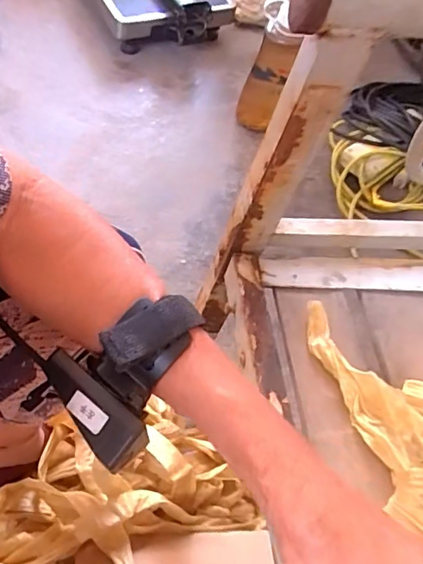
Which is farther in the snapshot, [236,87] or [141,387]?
[236,87]

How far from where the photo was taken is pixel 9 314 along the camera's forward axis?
1.011ft

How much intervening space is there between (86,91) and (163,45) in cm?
21.4

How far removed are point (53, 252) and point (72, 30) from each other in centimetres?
104.2

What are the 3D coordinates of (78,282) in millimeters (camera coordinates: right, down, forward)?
(-75, 0, 265)

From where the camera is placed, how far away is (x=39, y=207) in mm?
265

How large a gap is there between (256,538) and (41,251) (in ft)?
1.476

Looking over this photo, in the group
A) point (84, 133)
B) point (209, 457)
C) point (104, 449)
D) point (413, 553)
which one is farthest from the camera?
point (84, 133)

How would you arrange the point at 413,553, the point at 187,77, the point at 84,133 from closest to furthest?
the point at 413,553, the point at 84,133, the point at 187,77

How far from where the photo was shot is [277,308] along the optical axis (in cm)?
43.2

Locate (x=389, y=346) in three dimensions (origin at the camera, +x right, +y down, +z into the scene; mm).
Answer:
(133, 51, 436)

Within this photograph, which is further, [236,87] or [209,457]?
[236,87]

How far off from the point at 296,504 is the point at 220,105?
98.1 cm

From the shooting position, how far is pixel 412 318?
46.0 cm

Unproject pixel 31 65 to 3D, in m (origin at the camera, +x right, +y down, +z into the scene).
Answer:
(-0.407, -0.485, 1.042)

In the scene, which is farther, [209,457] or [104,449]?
[209,457]

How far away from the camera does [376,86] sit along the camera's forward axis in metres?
1.197

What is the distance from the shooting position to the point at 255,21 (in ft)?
4.191

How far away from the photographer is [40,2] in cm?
113.0

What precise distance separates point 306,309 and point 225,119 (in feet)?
2.439

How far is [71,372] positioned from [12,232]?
0.085m

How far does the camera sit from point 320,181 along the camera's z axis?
1063mm

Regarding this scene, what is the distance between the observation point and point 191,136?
3.351 ft
